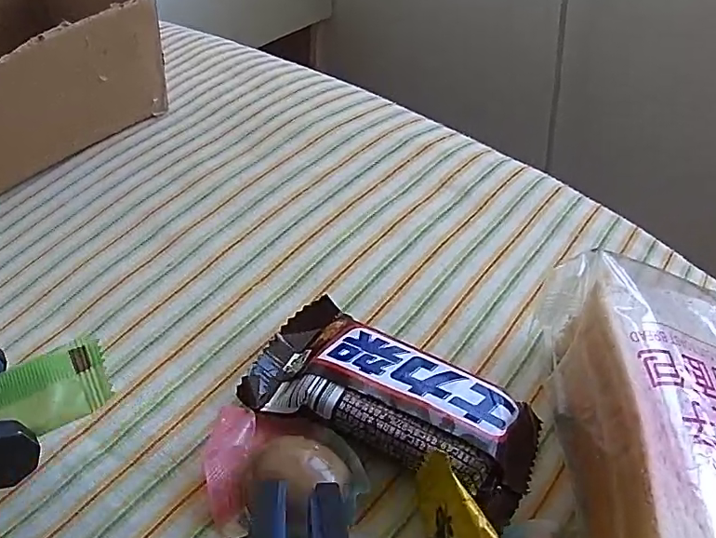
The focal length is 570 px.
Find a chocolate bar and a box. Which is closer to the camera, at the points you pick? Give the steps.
Chocolate bar: pixel (332, 368), depth ≈ 15.1 cm
Box: pixel (28, 65), depth ≈ 18.9 cm
Compare the depths: 15.1 < 18.9
Closer: chocolate bar
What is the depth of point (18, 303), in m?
0.190
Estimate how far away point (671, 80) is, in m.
0.398
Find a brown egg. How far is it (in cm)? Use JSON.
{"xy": [296, 461], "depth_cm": 13.7}
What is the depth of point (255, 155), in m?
0.235
